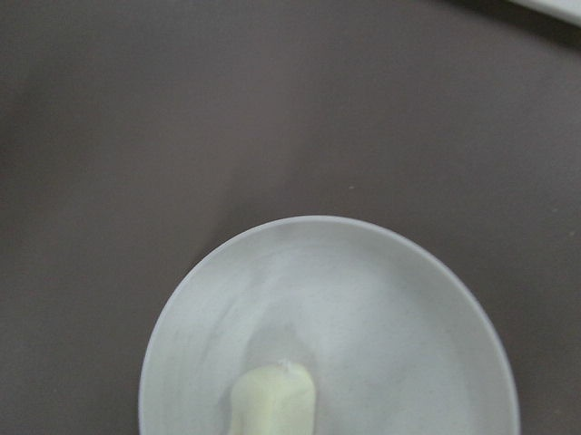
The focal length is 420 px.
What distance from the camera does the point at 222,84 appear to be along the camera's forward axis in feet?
0.993

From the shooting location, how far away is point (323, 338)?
245mm

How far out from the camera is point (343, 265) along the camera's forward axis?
24.6cm

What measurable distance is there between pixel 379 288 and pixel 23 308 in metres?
0.264

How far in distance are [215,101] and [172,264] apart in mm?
119

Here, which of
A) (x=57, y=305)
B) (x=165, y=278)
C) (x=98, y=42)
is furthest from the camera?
(x=98, y=42)

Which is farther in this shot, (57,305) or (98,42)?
(98,42)

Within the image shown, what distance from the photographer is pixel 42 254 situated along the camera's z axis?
0.319m

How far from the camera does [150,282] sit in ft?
0.950

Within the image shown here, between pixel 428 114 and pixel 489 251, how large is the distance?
3.54 inches

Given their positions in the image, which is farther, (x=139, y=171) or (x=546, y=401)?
(x=139, y=171)

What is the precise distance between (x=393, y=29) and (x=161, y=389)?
0.268 m

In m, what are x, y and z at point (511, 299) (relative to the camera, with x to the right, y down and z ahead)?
(0.120, 0.046, 0.228)

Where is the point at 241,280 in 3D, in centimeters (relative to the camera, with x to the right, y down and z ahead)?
(-3.0, 3.9, 25.1)

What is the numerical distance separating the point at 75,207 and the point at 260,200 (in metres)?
0.148

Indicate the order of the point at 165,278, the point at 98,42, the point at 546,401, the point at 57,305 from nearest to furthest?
the point at 546,401, the point at 165,278, the point at 57,305, the point at 98,42

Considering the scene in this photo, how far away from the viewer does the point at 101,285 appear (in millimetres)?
299

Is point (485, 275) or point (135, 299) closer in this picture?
point (485, 275)

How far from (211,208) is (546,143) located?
0.209 metres

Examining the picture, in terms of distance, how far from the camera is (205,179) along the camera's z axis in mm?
292

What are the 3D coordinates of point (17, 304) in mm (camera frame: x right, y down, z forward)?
(-207, 67, 317)

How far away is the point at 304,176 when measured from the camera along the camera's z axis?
27.4cm

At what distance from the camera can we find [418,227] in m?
0.248
